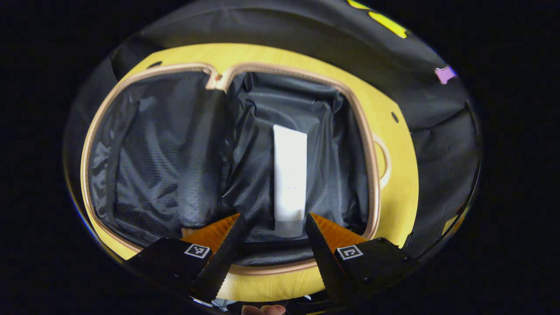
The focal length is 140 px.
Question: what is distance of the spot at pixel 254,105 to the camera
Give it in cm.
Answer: about 19.8 cm

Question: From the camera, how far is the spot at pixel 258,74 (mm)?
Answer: about 171 mm

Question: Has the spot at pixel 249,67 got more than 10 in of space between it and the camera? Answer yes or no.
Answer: no

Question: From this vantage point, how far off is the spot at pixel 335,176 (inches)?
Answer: about 8.3 in

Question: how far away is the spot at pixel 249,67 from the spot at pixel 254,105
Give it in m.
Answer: about 0.071 m

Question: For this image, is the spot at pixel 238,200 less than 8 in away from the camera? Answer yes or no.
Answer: yes

